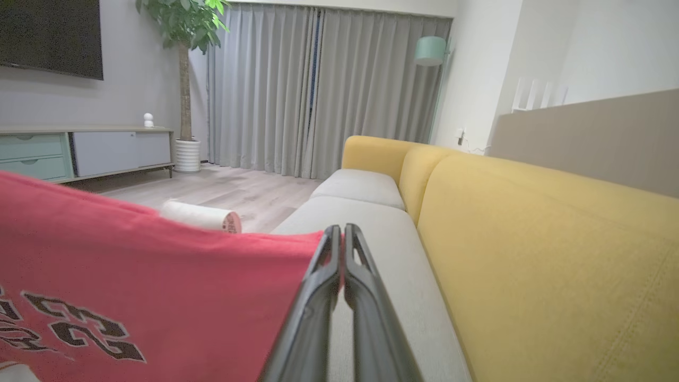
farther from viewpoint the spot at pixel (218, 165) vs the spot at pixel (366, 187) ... spot at pixel (218, 165)
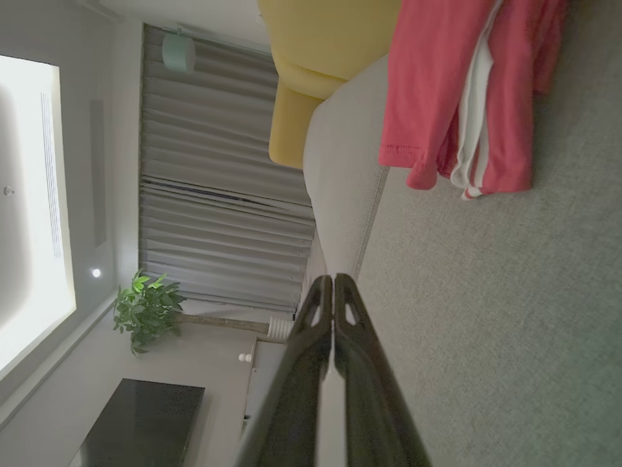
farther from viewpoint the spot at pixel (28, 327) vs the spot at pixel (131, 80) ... spot at pixel (131, 80)
